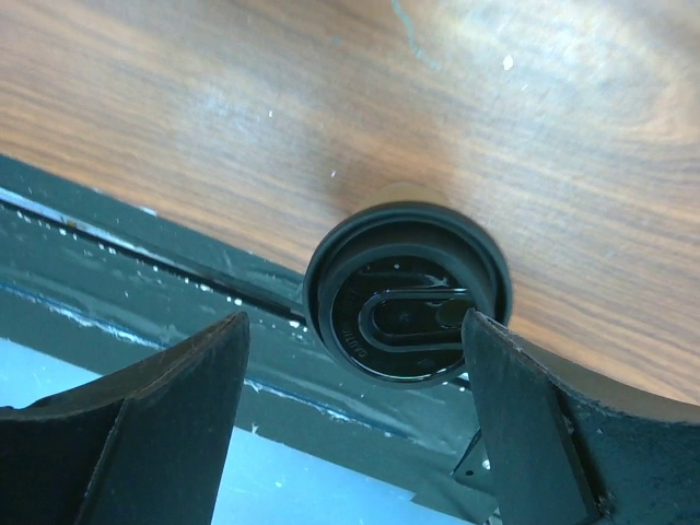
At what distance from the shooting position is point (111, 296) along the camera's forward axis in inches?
12.04

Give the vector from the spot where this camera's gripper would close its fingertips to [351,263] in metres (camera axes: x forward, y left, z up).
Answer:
(0.008, 0.001, 0.020)

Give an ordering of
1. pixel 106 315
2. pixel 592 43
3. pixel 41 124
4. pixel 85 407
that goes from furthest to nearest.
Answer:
pixel 106 315 > pixel 41 124 > pixel 592 43 > pixel 85 407

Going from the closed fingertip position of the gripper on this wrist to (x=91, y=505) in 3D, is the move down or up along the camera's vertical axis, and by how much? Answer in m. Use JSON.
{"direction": "down", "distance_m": 0.019}

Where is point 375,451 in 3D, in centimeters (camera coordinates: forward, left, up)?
(34.1, -1.3, -14.5)

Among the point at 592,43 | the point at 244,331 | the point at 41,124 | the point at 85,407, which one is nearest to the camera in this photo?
the point at 85,407

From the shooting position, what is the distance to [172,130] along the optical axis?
10.03 inches

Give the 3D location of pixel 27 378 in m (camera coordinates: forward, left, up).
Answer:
(0.342, 0.267, -0.088)

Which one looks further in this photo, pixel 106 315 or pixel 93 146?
pixel 106 315

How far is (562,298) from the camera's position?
0.277 metres

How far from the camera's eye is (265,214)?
0.272 metres

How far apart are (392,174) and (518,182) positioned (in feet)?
0.242

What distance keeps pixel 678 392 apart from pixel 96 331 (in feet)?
1.383

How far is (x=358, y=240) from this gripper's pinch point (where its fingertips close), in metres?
0.031

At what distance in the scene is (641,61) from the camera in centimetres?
21.8

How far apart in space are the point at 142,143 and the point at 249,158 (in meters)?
0.067

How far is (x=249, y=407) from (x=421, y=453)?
0.139 metres

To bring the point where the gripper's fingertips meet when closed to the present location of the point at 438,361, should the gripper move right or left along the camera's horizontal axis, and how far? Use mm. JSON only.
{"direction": "right", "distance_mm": 33}

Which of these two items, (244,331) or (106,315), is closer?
(244,331)

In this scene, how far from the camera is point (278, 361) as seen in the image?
0.316 m

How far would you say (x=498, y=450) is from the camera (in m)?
0.112

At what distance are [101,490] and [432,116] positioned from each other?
22.5 centimetres

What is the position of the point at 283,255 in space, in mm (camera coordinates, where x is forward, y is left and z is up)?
(283, 49, 9)

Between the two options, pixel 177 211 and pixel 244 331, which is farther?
pixel 177 211

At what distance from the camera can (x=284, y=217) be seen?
27.1 centimetres

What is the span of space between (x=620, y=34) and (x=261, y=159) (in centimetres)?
20.1

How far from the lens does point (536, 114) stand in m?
0.233
